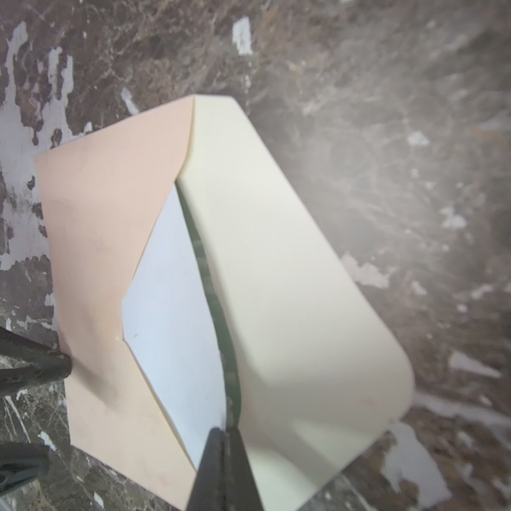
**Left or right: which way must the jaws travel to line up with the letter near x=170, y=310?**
left

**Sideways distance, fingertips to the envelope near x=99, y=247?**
left 58 millimeters

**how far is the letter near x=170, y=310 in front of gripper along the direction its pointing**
around 36 millimeters

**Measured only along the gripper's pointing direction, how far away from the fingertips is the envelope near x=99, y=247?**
around 65 millimeters

